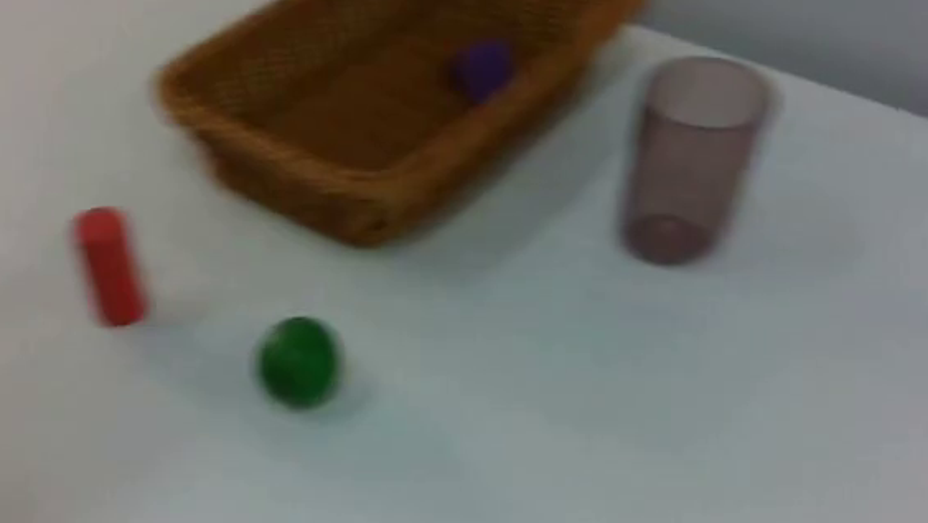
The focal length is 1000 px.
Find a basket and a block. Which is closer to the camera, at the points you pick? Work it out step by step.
Basket: pixel (343, 183), depth ≈ 54.4 cm
Block: pixel (485, 65), depth ≈ 68.7 cm
Depths: 54.4 < 68.7
Closer: basket
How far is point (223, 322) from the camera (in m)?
0.561
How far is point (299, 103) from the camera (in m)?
0.696
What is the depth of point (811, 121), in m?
0.677
